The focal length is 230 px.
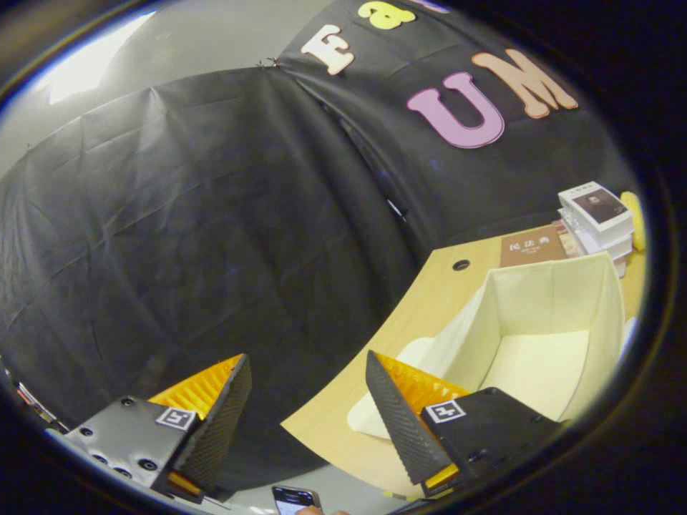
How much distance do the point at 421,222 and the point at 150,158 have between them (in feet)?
3.283

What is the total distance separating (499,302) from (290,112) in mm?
1001

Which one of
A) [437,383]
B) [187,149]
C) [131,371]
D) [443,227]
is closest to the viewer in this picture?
[437,383]

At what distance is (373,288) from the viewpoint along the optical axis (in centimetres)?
80.3

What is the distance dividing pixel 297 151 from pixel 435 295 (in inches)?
27.77

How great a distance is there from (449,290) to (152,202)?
822 mm

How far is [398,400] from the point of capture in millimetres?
80

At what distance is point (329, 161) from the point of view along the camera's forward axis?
33.12 inches

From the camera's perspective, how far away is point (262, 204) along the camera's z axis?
62.4 centimetres

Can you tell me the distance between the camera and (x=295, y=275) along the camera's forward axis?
2.089ft

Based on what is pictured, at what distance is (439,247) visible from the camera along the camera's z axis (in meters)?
0.960

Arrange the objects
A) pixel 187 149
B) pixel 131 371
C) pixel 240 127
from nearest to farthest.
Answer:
pixel 131 371 < pixel 187 149 < pixel 240 127

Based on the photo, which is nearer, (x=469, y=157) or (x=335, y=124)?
(x=469, y=157)

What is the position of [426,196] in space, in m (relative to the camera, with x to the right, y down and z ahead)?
(0.344, -0.286, 0.894)

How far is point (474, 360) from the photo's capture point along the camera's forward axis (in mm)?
218

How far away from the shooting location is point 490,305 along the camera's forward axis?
25.7 centimetres

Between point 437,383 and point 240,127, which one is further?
point 240,127

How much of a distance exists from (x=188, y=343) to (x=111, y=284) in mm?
244

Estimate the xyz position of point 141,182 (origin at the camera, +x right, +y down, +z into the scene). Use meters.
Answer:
(-0.494, -0.231, 0.396)

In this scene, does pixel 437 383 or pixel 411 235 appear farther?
pixel 411 235

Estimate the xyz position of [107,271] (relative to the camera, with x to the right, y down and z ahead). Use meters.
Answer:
(-0.510, 0.028, 0.317)

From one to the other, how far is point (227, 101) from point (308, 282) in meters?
0.820

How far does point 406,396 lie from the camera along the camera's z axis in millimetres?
84
